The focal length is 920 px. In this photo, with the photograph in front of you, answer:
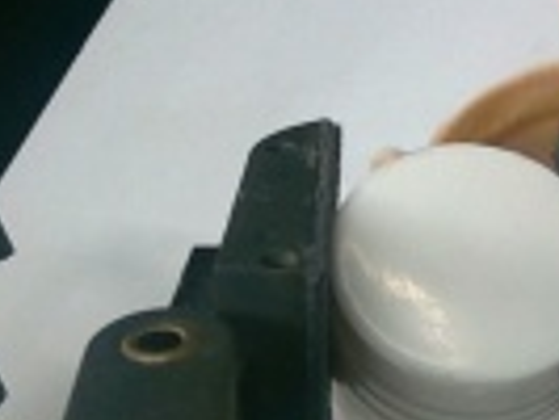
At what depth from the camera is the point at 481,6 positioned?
370mm

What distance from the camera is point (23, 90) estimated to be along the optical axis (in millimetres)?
1222

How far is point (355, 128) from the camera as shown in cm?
38.5

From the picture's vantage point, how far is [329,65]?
1.382ft

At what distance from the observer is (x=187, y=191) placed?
0.447 m

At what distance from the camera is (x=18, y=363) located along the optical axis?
466 mm

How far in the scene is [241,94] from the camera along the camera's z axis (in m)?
0.461

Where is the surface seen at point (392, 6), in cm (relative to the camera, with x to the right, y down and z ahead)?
(5.3, -9.4, 41.3)

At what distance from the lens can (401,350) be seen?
8.1 cm

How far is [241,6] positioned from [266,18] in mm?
31

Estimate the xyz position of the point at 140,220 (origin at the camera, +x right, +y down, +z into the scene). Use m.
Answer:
(-0.067, 0.004, 0.462)

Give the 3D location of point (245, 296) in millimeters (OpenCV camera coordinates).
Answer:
(-3, 7, 75)

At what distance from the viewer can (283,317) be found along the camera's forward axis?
0.246ft
